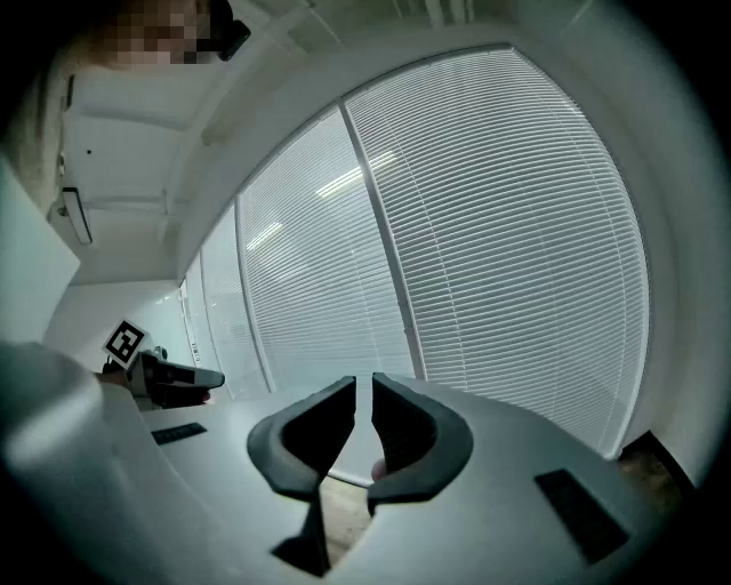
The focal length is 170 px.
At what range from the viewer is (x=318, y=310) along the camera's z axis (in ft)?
2.832

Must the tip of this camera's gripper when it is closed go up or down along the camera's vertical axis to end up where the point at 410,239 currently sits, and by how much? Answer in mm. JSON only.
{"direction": "up", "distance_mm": 245}

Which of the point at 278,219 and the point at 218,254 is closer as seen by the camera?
the point at 278,219

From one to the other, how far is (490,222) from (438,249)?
214 millimetres

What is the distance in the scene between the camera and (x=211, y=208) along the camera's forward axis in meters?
1.286

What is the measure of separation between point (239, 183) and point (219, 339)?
63.60 inches

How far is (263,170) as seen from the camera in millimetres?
1058

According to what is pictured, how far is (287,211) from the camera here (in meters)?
0.931

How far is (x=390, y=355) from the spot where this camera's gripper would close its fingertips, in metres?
0.646

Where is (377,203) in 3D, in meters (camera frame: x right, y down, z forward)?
(0.059, -0.353, 0.665)

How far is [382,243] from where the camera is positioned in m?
0.690

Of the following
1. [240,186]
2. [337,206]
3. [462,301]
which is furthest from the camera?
[240,186]

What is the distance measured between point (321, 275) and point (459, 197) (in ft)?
2.268

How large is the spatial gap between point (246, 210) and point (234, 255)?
15.17 inches

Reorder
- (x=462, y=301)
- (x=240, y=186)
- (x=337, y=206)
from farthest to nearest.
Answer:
(x=240, y=186), (x=337, y=206), (x=462, y=301)

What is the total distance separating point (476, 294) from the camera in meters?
0.537

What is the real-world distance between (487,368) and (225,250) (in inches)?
80.28

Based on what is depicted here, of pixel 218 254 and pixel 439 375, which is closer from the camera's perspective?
pixel 439 375

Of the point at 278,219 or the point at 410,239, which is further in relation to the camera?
the point at 278,219

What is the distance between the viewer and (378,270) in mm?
705

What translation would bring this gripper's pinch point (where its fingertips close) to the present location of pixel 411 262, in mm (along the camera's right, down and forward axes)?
(191, -157, 527)

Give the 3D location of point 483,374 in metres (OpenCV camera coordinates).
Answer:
(0.447, 0.314, 0.526)

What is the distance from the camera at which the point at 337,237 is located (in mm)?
784

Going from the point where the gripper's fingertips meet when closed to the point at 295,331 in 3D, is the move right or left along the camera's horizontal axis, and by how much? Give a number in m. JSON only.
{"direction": "left", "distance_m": 0.389}

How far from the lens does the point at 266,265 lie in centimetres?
104.4

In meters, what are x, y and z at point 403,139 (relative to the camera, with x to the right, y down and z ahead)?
(0.177, -0.654, 0.602)

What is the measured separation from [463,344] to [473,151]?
738 millimetres
